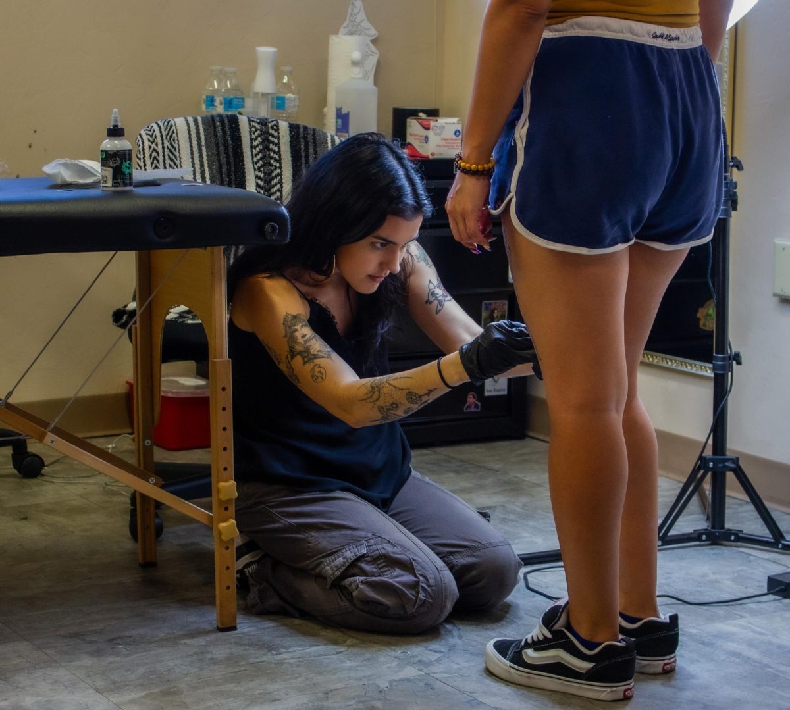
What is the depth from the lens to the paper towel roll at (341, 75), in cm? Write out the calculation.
Edge pixels: (340, 35), (334, 134)
Actual span parallel to the image plane ≈ 27.4 cm
Span in pixels = √((340 - 334)² + (134 - 35)²) = 99 px
Focal length ≈ 2210 px
Distance from the camera = focal length × actual span / span in pixels = 2210 × 27.4 / 99 = 611.7 cm
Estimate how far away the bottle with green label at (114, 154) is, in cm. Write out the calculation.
Edge pixels: (114, 108), (117, 190)
Actual span parallel to the image plane ≈ 11.6 cm
Span in pixels = √((117 - 114)² + (190 - 108)²) = 82 px
Distance from the camera = focal length × actual span / span in pixels = 2210 × 11.6 / 82 = 312.6 cm
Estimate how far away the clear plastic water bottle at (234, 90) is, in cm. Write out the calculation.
Edge pixels: (233, 67), (233, 113)
Actual span parallel to the image plane ≈ 12.2 cm
Span in pixels = 113 - 67 = 46 px
Distance from the camera = focal length × actual span / span in pixels = 2210 × 12.2 / 46 = 586.1 cm
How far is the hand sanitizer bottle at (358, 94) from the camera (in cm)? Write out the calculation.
Edge pixels: (356, 51), (356, 134)
Actual span parallel to the image plane ≈ 23.1 cm
Span in pixels = 134 - 51 = 83 px
Distance from the camera = focal length × actual span / span in pixels = 2210 × 23.1 / 83 = 615.1 cm
